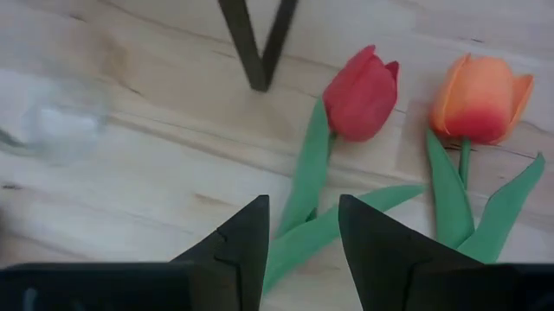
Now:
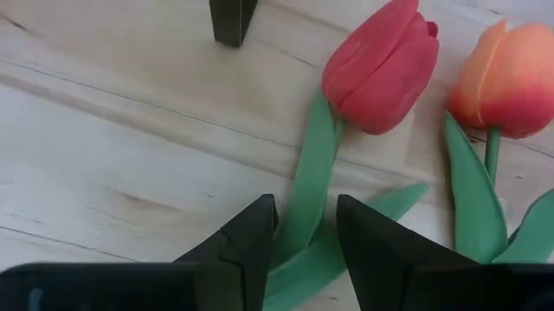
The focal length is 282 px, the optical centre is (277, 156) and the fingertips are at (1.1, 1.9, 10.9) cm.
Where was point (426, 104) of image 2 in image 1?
[412, 121]
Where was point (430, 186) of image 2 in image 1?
[417, 186]
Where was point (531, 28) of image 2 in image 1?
[481, 60]
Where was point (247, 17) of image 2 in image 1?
[270, 69]
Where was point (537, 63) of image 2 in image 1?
[487, 86]
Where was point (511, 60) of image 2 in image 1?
[466, 84]
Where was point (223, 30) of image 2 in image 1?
[254, 80]
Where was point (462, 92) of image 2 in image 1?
[435, 110]
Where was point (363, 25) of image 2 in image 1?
[345, 66]
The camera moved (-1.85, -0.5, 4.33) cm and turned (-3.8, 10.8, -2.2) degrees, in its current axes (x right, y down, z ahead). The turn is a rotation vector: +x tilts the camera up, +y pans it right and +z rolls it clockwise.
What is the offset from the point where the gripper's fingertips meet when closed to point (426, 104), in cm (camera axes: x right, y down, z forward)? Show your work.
Match in image 1: (412, 121)
Lens distortion: small
With the camera's turn undone = (412, 121) rotated by (3.8, -10.8, 2.2) degrees = (354, 109)
Parallax in x = 354 − 426 = -72 px
Pixels from centre = 354 − 277 = 77 px
Depth = (focal length × move right − pixels from centre × move ahead) / parallax = (282 × (-1.85) − 77 × 4.33) / (-72) = (-521.7 − 333.41) / (-72) = -855.11 / (-72) = 11.9 cm
Right of the camera = (x − centre x) × depth / focal length = (426 − 277) × 11.9 / 282 = 6.3 cm
Down from the camera = (y − centre y) × depth / focal length = (104 − 156) × 11.9 / 282 = -2.2 cm
Offset = (right, down, depth) − fingertips = (6.3, -2.2, 11.9) − (1.1, 1.9, 10.9) = (5.2, -4.1, 1.0) cm
Would closing now pinch that exact spot? no
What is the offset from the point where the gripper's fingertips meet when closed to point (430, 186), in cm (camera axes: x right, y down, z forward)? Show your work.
Match in image 1: (417, 186)
Lens distortion: small
With the camera's turn undone = (417, 186) rotated by (3.8, -10.8, 2.2) degrees = (354, 170)
Parallax in x = 354 − 430 = -76 px
Pixels from centre = 354 − 277 = 77 px
Depth = (focal length × move right − pixels from centre × move ahead) / parallax = (282 × (-1.85) − 77 × 4.33) / (-76) = (-521.7 − 333.41) / (-76) = -855.11 / (-76) = 11.3 cm
Right of the camera = (x − centre x) × depth / focal length = (430 − 277) × 11.3 / 282 = 6.1 cm
Down from the camera = (y − centre y) × depth / focal length = (186 − 156) × 11.3 / 282 = 1.2 cm
Offset = (right, down, depth) − fingertips = (6.1, 1.2, 11.3) − (1.1, 1.9, 10.9) = (5.0, -0.7, 0.4) cm
Would closing now pinch that exact spot? no
